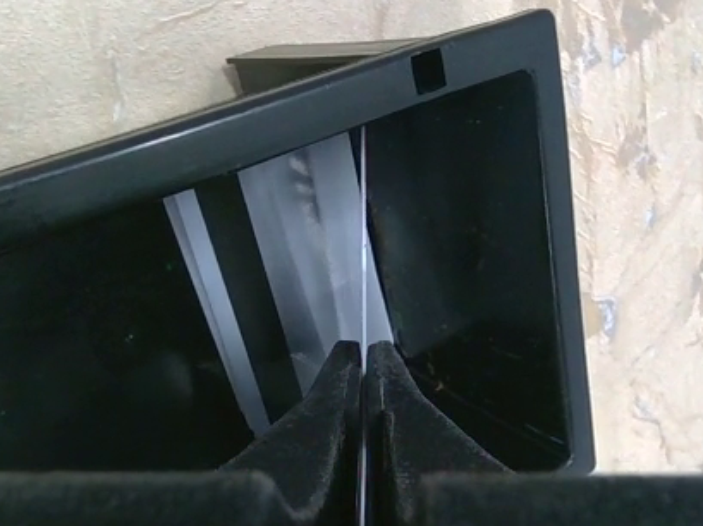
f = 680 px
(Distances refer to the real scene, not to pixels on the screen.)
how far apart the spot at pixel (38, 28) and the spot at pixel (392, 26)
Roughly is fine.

about 10cm

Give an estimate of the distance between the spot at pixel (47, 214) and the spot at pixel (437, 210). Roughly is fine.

about 11cm

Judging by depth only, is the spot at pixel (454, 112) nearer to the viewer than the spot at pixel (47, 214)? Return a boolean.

false

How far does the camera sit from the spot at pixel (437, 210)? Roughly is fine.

about 18cm

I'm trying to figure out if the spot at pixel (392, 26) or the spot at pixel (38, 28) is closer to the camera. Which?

the spot at pixel (38, 28)

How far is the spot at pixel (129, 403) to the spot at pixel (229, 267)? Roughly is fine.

about 5cm

